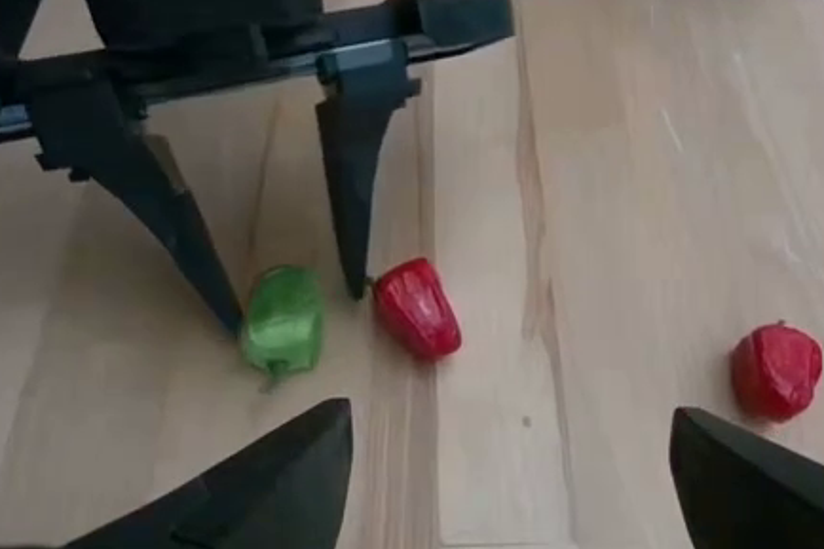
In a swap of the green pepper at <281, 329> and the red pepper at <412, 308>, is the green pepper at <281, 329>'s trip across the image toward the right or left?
right
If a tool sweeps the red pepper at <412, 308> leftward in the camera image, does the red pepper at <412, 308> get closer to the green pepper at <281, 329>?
yes
